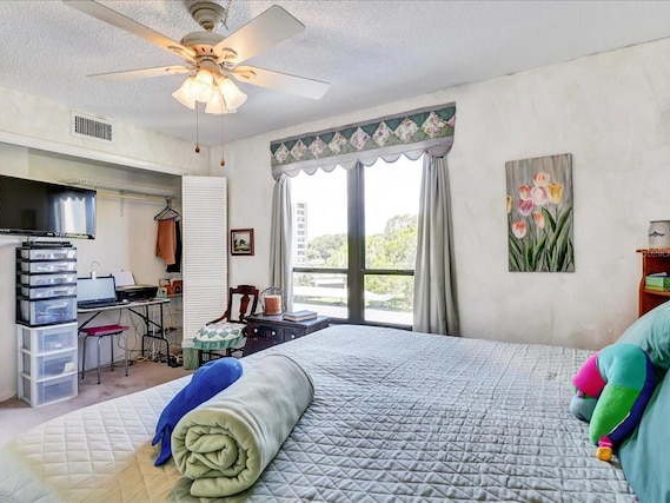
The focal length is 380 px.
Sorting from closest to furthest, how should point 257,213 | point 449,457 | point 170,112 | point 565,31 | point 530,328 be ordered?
point 449,457 → point 565,31 → point 530,328 → point 170,112 → point 257,213

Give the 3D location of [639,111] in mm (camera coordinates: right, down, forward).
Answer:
(1915, -882, 2428)

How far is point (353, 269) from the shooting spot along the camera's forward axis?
11.8 feet

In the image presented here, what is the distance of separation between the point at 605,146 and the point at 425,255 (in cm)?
138

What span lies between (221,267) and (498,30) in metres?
3.35

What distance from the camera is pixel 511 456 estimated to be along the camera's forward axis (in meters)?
1.06

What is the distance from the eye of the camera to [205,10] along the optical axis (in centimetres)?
186

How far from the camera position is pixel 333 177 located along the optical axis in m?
3.76

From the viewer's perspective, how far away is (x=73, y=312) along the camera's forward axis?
3249mm

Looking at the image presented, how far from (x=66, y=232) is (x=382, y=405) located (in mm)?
3415

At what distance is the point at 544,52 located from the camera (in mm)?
2513

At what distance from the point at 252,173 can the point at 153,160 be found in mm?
1047

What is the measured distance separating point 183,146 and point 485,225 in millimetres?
3373

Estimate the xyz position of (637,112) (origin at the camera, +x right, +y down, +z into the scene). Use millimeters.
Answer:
(1906, -878, 2435)

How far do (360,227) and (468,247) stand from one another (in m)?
1.00

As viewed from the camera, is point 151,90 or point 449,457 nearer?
point 449,457

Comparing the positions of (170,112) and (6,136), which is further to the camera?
(170,112)

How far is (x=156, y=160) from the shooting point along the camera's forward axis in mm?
3983

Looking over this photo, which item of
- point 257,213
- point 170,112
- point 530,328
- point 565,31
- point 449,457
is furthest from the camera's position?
point 257,213

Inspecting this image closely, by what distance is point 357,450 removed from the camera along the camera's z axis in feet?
3.59

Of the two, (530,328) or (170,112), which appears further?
(170,112)

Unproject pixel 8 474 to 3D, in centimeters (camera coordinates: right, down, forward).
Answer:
(-94, 64, 104)

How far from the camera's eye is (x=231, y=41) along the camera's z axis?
167cm
